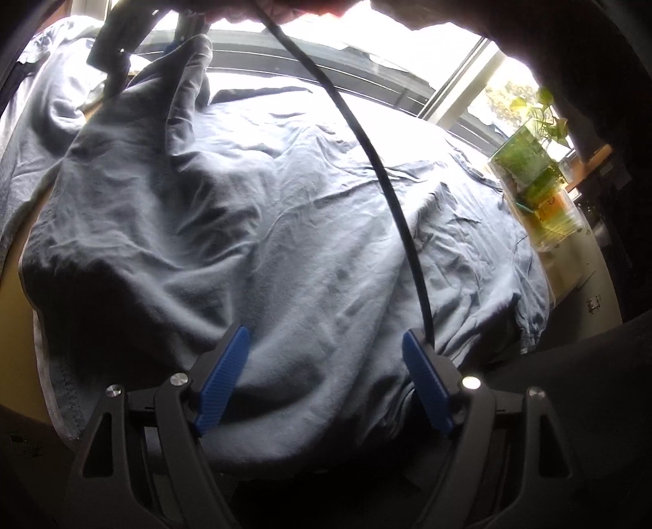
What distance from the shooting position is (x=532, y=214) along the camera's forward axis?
49.0 centimetres

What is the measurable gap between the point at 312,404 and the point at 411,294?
0.336 feet

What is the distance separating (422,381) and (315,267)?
90mm

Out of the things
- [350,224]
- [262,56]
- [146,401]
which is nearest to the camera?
[146,401]

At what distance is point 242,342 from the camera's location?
3.81 inches

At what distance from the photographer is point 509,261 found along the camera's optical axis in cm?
25.7

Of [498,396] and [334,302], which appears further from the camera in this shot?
[334,302]

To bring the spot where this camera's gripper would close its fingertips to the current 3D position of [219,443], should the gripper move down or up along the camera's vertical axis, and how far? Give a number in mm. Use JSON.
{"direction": "down", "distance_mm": 46}

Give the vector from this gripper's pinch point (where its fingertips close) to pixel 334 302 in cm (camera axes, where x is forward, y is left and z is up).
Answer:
(1.1, -0.4, 1.4)

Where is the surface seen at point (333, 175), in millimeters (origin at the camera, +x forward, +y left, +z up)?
(195, -5, 74)

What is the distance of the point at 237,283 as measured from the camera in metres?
0.127

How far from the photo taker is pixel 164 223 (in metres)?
0.127

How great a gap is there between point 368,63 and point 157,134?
586 millimetres

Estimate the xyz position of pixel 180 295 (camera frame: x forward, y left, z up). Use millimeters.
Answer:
(109, 74, -14)

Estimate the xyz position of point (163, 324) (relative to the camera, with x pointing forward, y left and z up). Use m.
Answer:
(0.097, 0.077, -0.027)

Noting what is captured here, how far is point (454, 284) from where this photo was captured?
0.195 metres

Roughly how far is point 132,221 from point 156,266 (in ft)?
0.117

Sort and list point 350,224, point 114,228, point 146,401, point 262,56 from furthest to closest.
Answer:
1. point 262,56
2. point 350,224
3. point 114,228
4. point 146,401

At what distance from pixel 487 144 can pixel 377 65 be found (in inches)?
24.80

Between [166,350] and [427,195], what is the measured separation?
250 mm

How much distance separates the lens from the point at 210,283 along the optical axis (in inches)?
4.64

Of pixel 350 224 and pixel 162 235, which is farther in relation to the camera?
pixel 350 224

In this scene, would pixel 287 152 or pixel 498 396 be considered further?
pixel 287 152

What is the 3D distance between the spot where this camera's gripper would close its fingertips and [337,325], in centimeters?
0.7

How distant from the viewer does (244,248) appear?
5.32 inches

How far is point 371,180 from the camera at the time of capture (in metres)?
0.212

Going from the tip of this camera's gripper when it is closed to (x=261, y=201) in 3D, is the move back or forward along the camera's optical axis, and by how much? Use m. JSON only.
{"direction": "forward", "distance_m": 0.025}
